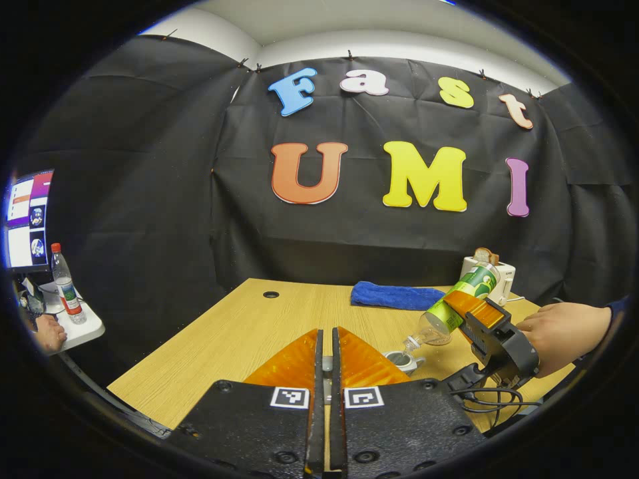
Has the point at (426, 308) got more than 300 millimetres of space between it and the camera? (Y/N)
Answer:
Y
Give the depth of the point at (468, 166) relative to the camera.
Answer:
~656 millimetres
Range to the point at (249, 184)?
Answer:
~813 millimetres
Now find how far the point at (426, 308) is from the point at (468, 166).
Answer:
~642 millimetres
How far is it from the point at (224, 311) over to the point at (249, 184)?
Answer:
~565 millimetres
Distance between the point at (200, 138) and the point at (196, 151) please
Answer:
~75 millimetres
